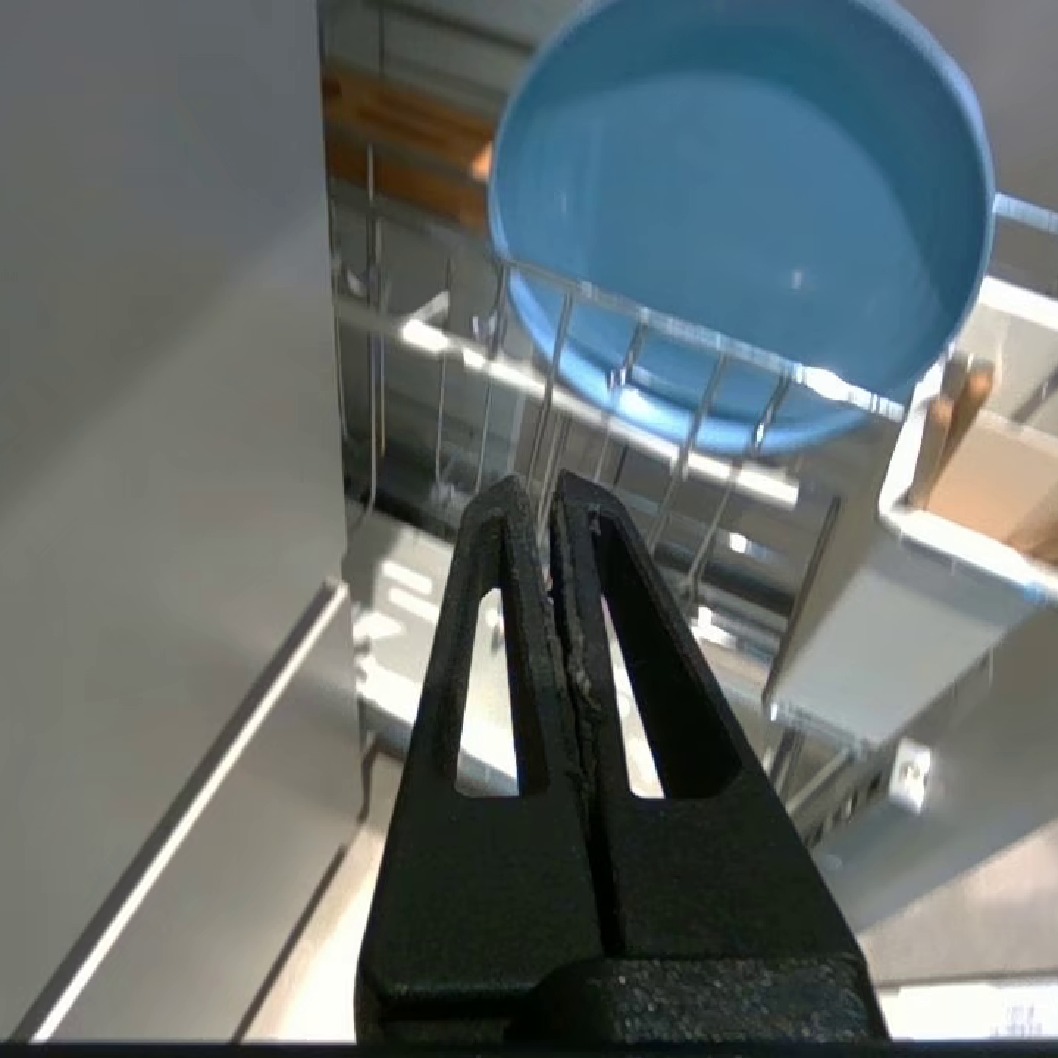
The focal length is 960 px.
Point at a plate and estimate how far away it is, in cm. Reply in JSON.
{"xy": [739, 221], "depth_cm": 42.3}
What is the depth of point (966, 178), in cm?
35.7
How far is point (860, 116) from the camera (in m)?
0.375
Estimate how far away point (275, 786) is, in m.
0.513
